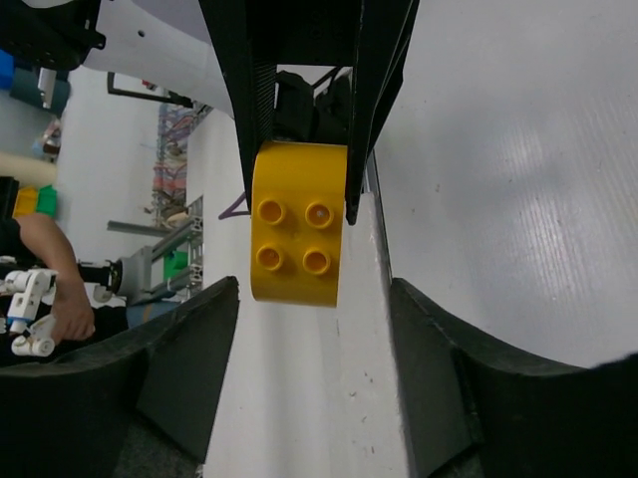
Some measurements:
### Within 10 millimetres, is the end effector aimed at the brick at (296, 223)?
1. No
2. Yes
1.

